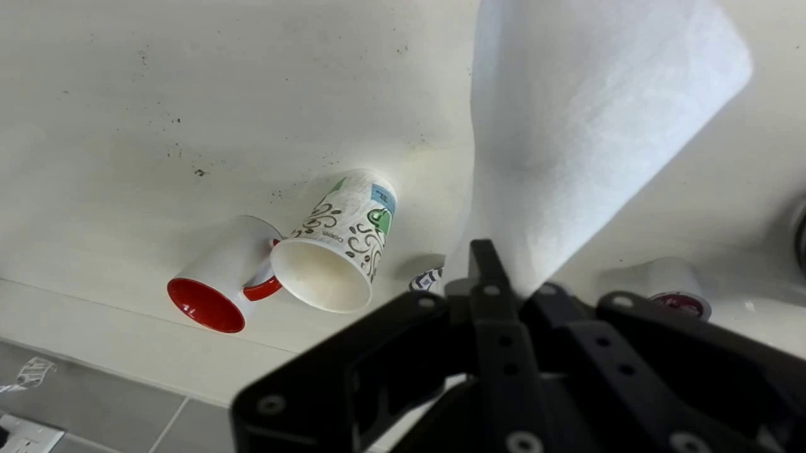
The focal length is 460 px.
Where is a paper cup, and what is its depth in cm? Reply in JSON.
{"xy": [331, 240], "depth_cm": 35.5}
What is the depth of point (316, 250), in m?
0.39
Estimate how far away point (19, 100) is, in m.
0.52
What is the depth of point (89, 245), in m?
0.70
